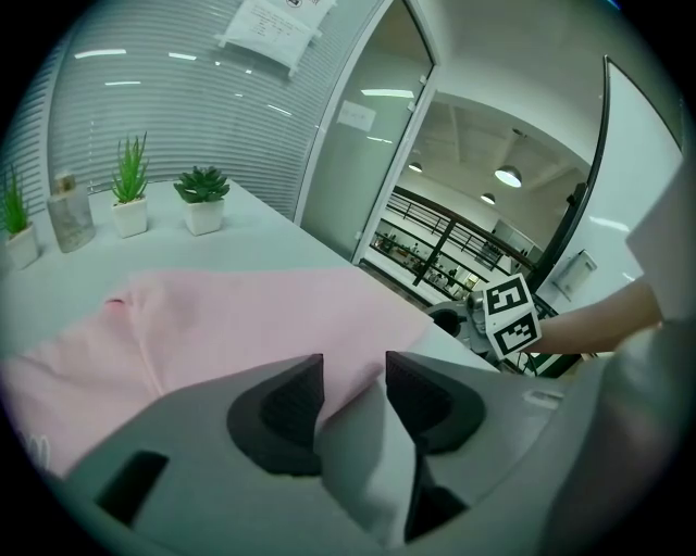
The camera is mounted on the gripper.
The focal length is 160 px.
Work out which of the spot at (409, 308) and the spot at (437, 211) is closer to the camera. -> spot at (409, 308)
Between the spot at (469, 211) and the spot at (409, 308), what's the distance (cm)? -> 510.9
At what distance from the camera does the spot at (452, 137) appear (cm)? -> 268.7
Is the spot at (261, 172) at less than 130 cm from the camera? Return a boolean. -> true
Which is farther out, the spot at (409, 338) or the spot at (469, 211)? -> spot at (469, 211)
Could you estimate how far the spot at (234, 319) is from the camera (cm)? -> 10.9
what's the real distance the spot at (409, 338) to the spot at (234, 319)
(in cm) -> 16.2
